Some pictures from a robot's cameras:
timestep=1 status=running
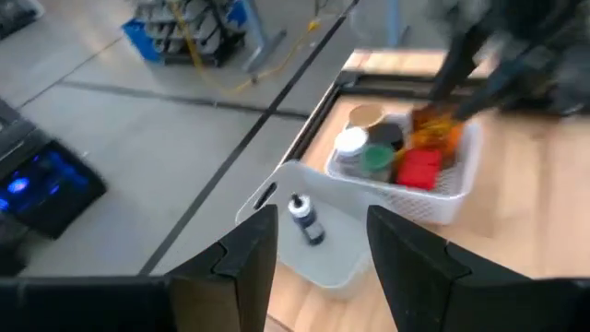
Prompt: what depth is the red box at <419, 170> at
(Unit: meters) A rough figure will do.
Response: 0.4

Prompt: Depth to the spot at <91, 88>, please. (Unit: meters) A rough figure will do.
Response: 3.4

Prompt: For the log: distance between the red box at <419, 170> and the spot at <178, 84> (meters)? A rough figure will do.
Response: 3.0

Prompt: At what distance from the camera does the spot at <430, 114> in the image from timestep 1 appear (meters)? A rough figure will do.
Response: 0.4

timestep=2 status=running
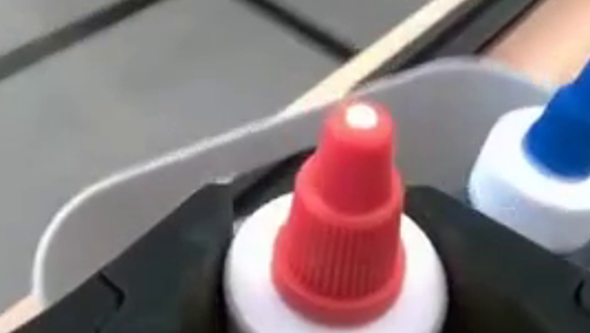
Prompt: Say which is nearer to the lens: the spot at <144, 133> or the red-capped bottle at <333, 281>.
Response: red-capped bottle at <333, 281>

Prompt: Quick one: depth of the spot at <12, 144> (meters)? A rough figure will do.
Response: 1.4

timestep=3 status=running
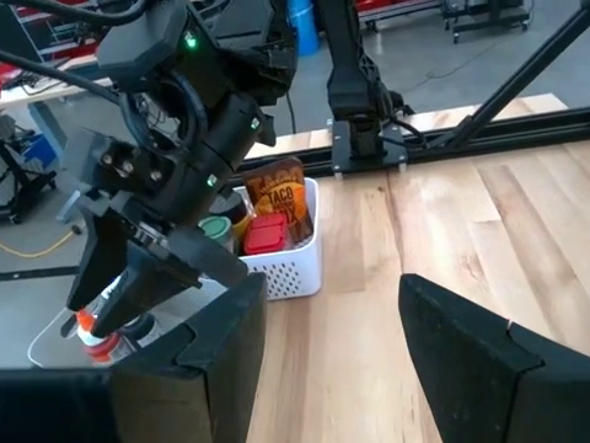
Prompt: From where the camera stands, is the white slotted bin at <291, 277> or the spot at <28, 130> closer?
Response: white slotted bin at <291, 277>

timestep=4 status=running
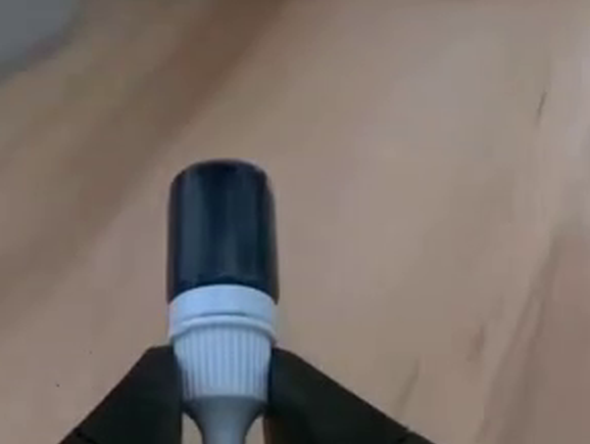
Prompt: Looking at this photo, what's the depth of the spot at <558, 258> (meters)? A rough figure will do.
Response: 0.2

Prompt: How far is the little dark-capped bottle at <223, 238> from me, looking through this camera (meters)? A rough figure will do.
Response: 0.1

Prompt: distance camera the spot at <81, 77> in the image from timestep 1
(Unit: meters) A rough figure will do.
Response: 3.7

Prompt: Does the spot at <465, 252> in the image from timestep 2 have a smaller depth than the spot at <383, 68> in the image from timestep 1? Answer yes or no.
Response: yes

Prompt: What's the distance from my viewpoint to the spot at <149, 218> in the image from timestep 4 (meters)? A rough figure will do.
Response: 0.2

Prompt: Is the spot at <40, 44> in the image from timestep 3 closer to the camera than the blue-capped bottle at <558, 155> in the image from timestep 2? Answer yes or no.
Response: no

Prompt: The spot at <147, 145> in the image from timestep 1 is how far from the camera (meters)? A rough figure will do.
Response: 2.4

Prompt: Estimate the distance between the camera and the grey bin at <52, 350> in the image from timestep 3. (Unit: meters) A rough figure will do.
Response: 0.4

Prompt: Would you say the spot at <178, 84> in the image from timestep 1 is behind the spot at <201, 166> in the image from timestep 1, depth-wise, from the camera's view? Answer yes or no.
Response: yes

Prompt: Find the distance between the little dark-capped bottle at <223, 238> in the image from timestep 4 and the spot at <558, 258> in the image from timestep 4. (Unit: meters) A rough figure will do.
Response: 0.1

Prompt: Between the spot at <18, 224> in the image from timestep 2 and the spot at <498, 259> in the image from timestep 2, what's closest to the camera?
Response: spot at <498, 259> in the image from timestep 2

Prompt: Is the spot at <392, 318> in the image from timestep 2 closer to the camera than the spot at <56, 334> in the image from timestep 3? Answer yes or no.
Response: yes

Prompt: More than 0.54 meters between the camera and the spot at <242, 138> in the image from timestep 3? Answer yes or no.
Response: no

